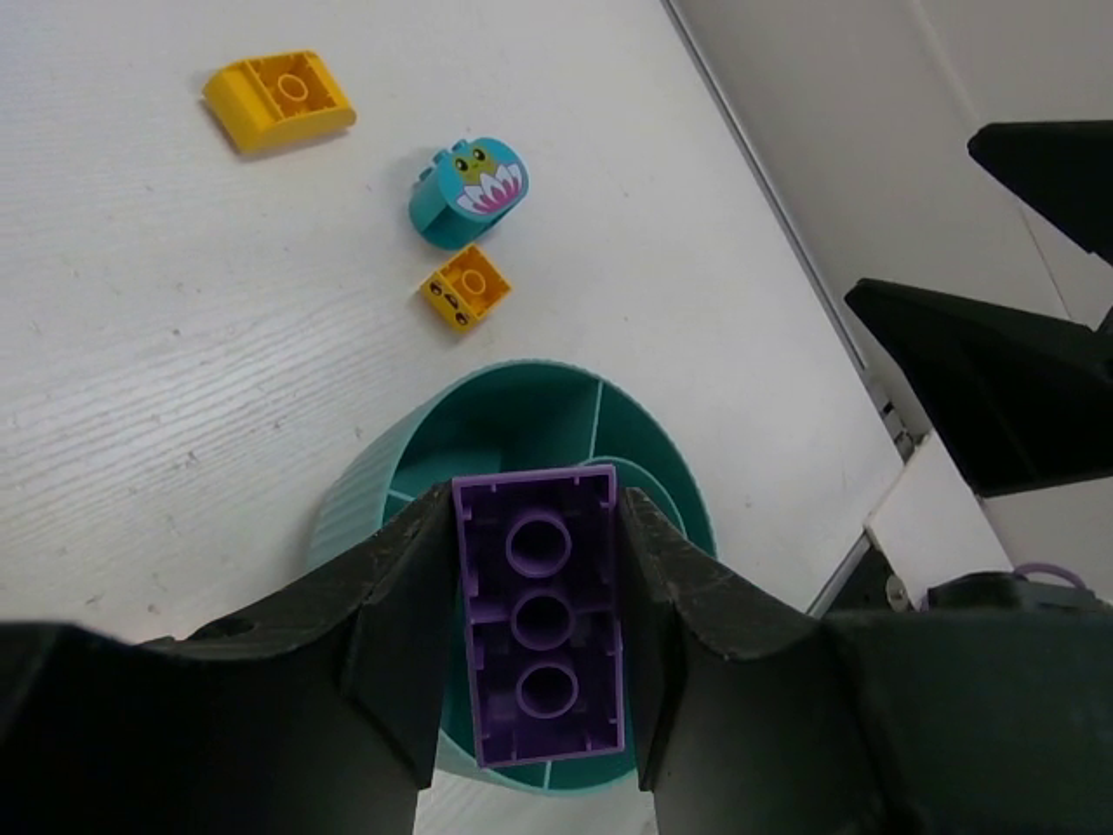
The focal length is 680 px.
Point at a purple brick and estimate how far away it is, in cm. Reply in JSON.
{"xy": [534, 529], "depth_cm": 14.1}
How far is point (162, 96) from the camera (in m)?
0.292
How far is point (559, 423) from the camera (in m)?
0.280
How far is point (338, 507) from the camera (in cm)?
23.2
